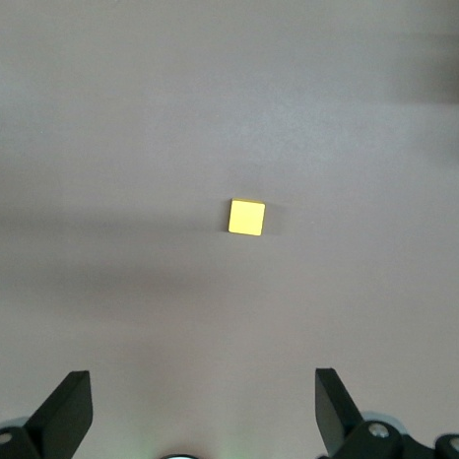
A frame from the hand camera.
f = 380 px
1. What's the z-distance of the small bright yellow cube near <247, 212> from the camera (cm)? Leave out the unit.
58.6
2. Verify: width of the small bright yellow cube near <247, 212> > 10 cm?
no
